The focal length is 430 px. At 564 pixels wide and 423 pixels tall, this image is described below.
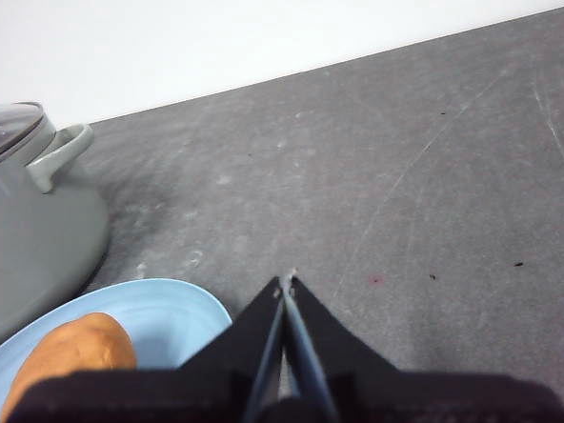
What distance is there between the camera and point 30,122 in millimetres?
342

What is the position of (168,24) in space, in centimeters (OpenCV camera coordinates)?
(-18.8, -30.9, 70.8)

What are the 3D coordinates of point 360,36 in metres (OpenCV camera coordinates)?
(0.127, -0.283, 0.691)

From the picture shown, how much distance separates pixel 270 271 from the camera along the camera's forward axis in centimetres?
33.2

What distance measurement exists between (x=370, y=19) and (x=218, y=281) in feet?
1.73

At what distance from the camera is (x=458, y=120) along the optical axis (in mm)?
440

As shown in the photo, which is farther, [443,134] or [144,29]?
[144,29]

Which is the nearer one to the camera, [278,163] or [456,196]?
[456,196]

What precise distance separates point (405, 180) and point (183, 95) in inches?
20.60

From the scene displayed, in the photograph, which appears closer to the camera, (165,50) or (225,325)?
(225,325)

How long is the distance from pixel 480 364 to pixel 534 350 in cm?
2.9

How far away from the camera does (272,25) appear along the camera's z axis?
69.4cm

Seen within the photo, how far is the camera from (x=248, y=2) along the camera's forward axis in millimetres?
678

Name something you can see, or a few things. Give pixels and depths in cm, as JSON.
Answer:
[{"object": "plate", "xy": [163, 310], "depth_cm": 31.8}]

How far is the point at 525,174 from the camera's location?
33.8 centimetres

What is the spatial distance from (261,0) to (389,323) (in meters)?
0.58

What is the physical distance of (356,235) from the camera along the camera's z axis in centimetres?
33.7

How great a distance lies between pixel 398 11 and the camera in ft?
2.18
